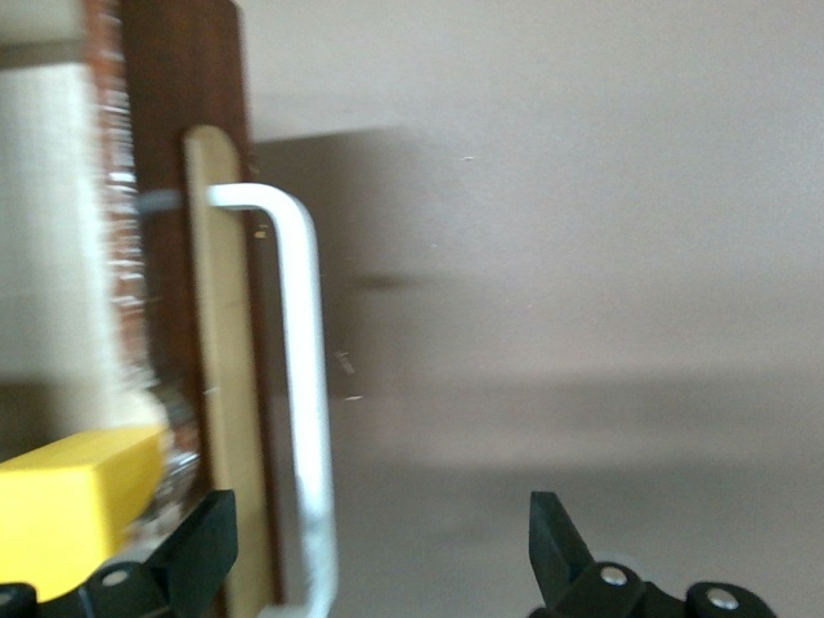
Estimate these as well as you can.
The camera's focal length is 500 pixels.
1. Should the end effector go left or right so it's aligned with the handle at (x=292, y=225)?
left
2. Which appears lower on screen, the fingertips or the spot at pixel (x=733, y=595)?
the spot at pixel (x=733, y=595)
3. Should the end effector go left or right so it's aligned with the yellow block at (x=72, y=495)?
left
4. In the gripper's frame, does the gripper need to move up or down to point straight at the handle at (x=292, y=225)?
up
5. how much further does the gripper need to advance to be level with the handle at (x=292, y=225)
1.6 cm
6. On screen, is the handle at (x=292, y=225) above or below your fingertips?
above
